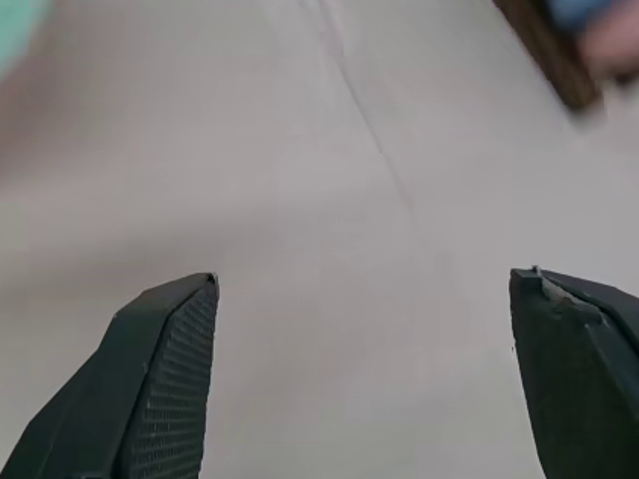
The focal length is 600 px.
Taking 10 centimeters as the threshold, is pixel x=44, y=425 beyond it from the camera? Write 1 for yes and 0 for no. 0
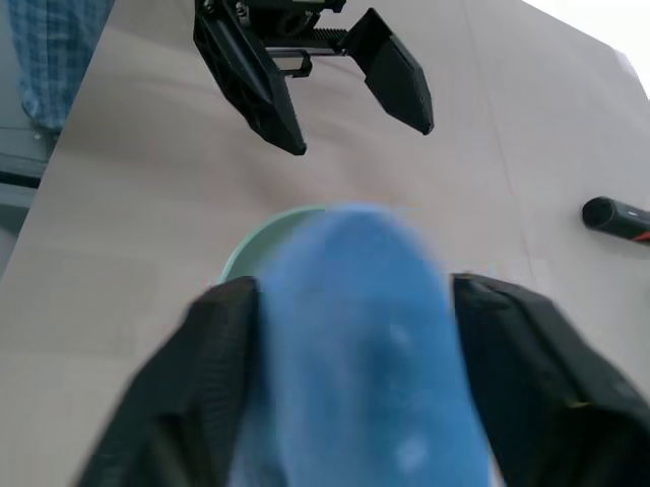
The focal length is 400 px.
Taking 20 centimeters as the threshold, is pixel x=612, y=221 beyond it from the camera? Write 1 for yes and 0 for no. 1
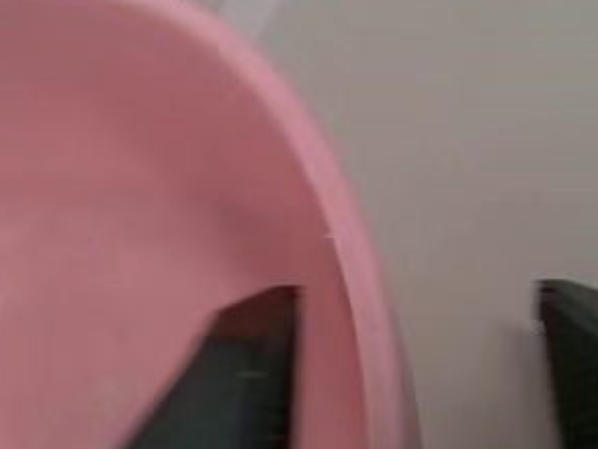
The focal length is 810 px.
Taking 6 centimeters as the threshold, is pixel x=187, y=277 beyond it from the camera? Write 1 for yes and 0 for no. 1
